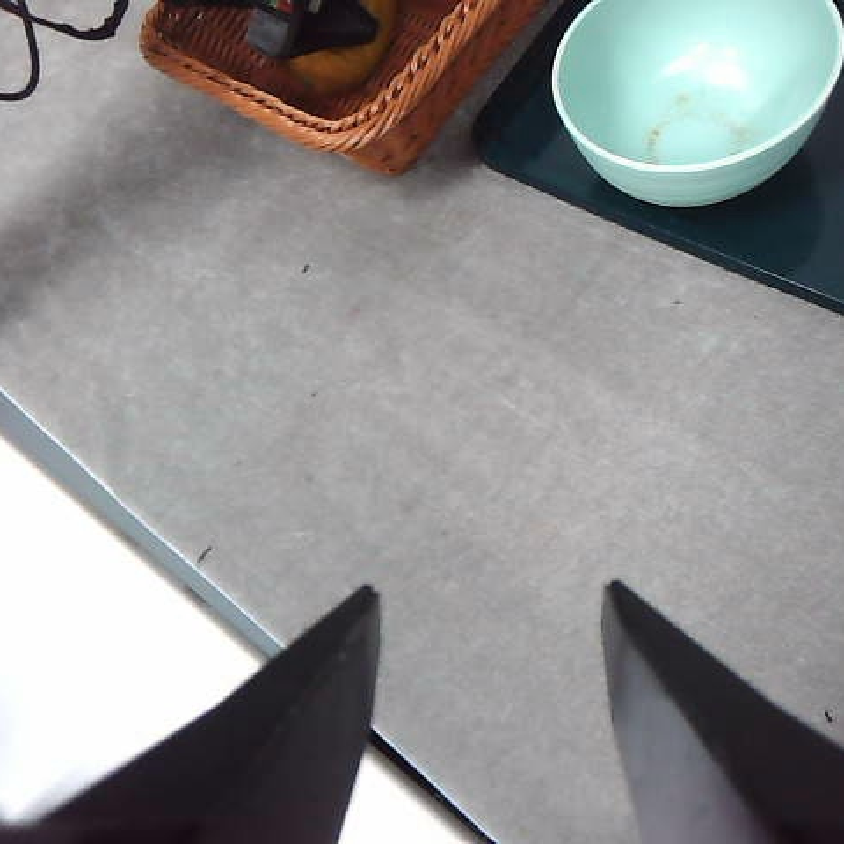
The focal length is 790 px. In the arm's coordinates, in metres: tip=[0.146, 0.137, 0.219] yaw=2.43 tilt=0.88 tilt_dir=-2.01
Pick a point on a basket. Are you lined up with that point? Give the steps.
Basket: at (447, 43)
Spot straight below the gripper: (652, 732)
Gap right in the image ≈ -0.062 m
Gap up in the image ≈ 0.300 m
Image right, in the arm's axes = (cos(yaw), sin(yaw)) = (cos(2.43), sin(2.43)) = (-0.757, 0.653)
Image up, in the arm's axes = (-sin(yaw), cos(yaw)) = (-0.653, -0.757)
Move = gap right × image right + gap up × image up = -0.062 × (-0.757, 0.653) + 0.300 × (-0.653, -0.757) = (-0.149, -0.268) m
New position = tip + move = (0.146, 0.137) + (-0.149, -0.268) = (-0.003, -0.131) m
Distance to move = √((-0.149)² + (-0.268)²) = 0.307 m
Lined up (within 0.02 m)? 0.307 ≥ 0.02, so no
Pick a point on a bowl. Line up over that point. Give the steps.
Bowl: at (686, 97)
Spot straight below the gripper: (652, 732)
Gap right in the image ≈ 0.043 m
Gap up in the image ≈ 0.290 m
Image right, in the arm's axes = (cos(yaw), sin(yaw)) = (cos(2.43), sin(2.43)) = (-0.757, 0.653)
Image up, in the arm's axes = (-sin(yaw), cos(yaw)) = (-0.653, -0.757)
Move = gap right × image right + gap up × image up = 0.043 × (-0.757, 0.653) + 0.290 × (-0.653, -0.757) = (-0.222, -0.191) m
New position = tip + move = (0.146, 0.137) + (-0.222, -0.191) = (-0.076, -0.054) m
Distance to move = √((-0.222)² + (-0.191)²) = 0.293 m
Lined up already (within 0.02 m)? 0.293 ≥ 0.02, so no
